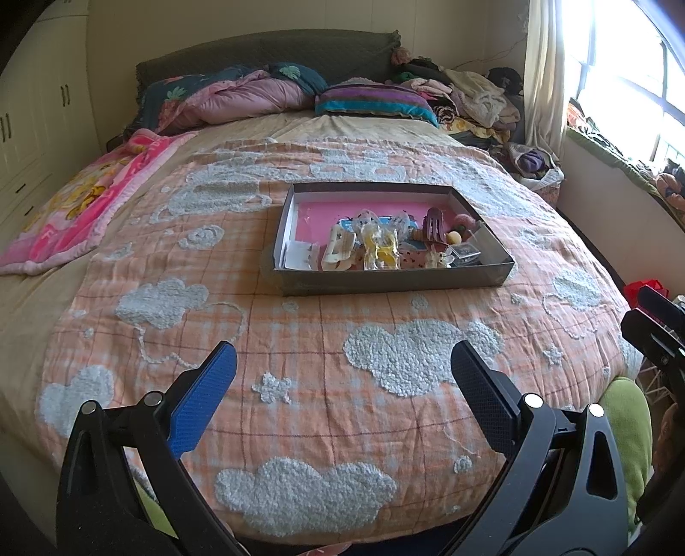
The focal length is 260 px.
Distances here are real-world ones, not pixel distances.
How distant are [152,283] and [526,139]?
7.032ft

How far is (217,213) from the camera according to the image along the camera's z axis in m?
0.43

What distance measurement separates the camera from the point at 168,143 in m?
0.80

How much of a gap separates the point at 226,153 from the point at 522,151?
1.67 meters

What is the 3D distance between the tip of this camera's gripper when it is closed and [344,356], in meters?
0.12

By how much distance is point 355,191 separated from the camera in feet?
1.49

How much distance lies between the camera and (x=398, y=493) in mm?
164

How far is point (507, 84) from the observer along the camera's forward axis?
1.37 m

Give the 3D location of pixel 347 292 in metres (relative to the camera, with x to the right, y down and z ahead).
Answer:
(0.006, 0.023, 0.298)

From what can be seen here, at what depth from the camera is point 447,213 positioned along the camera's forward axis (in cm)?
44.3

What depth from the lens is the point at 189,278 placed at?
0.31m

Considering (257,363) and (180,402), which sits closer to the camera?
(180,402)

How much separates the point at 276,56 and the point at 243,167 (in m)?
1.64

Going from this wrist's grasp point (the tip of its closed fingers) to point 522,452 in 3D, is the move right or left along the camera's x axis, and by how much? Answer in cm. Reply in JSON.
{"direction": "right", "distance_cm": 4.5}

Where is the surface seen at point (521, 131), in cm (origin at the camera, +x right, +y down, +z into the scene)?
(129.6, -102.0, 137.2)

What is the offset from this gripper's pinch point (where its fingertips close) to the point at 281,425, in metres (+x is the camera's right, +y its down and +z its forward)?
(-0.052, 0.097, 0.065)

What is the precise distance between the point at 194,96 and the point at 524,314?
142.3 cm

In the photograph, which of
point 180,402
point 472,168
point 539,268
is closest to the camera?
point 180,402

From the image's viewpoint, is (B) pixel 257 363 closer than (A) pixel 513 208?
Yes

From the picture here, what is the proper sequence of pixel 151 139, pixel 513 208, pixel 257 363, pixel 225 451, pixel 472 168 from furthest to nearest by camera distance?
1. pixel 151 139
2. pixel 472 168
3. pixel 513 208
4. pixel 257 363
5. pixel 225 451

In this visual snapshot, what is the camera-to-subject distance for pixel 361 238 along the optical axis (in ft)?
1.05

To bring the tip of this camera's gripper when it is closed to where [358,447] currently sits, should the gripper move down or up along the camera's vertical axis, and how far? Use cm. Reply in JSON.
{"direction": "down", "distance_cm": 11.2}

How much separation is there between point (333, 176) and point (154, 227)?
0.38 m

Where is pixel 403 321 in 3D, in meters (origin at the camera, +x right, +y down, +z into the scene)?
(0.067, 0.053, 0.279)

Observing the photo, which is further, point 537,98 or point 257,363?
point 537,98

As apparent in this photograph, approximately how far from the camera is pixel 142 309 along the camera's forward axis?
0.26 m

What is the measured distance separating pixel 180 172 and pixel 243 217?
38.1 centimetres
